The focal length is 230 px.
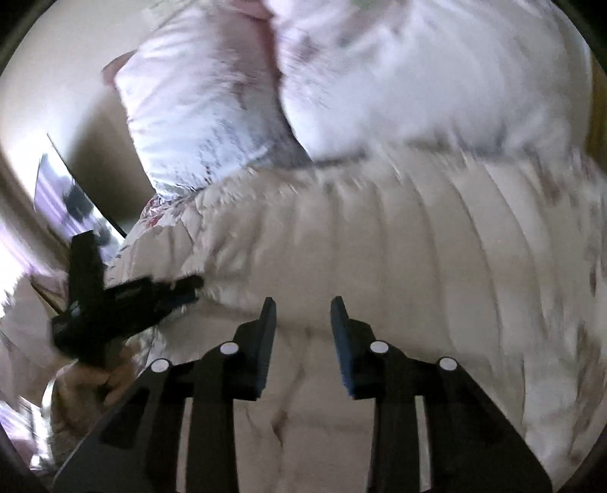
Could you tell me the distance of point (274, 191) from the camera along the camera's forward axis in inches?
12.69

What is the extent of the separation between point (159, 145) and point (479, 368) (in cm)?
60.1

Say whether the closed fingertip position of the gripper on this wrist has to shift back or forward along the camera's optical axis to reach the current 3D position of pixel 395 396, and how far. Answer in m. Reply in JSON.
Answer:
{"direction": "back", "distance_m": 0.074}

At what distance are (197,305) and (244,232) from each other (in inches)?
4.26

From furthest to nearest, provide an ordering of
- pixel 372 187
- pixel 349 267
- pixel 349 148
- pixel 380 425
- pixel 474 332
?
pixel 349 148, pixel 372 187, pixel 349 267, pixel 474 332, pixel 380 425

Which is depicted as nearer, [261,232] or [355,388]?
[355,388]

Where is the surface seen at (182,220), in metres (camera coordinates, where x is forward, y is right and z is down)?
(0.370, -0.209, -0.050)

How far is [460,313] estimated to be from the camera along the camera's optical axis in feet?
0.482

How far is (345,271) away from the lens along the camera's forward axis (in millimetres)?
208

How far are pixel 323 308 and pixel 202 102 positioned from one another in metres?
0.382

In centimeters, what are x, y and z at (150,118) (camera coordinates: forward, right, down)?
(35.8, -31.8, -27.3)

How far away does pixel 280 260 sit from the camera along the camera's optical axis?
241 millimetres

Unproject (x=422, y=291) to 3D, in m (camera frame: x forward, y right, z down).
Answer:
(0.171, 0.098, 0.035)

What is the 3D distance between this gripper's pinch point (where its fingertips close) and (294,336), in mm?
63

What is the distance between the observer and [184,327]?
22.2 cm

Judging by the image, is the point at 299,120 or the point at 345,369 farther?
the point at 299,120

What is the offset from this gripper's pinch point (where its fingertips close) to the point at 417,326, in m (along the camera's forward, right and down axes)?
(0.025, 0.086, 0.022)

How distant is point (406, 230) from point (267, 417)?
0.205 metres

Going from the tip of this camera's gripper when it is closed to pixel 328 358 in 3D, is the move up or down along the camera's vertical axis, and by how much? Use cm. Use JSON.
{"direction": "down", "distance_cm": 4.6}

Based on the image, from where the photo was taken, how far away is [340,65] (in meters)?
0.241

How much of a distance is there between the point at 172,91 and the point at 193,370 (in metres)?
0.463

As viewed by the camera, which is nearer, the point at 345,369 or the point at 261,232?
the point at 345,369

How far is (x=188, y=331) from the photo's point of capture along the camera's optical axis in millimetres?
216

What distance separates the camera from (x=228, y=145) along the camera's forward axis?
36.8cm

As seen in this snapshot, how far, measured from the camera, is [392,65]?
0.696 ft

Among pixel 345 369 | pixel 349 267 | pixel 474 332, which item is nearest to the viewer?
pixel 345 369

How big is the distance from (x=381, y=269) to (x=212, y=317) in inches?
6.72
